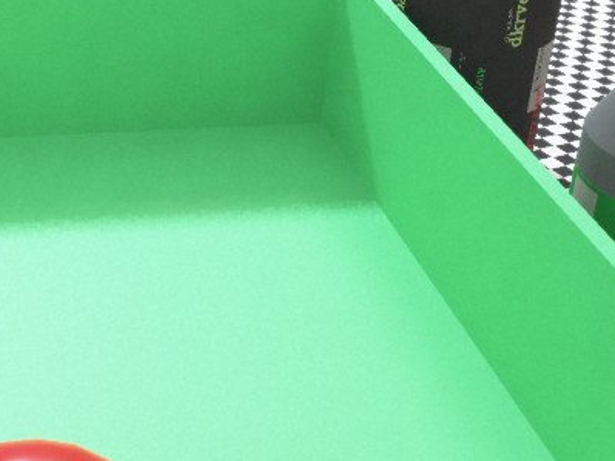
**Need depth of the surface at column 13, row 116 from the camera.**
Estimated at 598 mm.

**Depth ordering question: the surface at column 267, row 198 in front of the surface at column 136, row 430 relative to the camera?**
No

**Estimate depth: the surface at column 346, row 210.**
Looks like 575 mm.

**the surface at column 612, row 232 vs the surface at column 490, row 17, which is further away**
Probably the surface at column 490, row 17.

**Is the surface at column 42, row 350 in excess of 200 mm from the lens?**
Yes

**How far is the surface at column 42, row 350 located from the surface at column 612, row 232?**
I get 181 mm.

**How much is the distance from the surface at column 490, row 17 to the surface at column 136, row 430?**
I'd say 221 mm.

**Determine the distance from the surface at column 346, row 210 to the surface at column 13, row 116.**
It's about 140 mm.

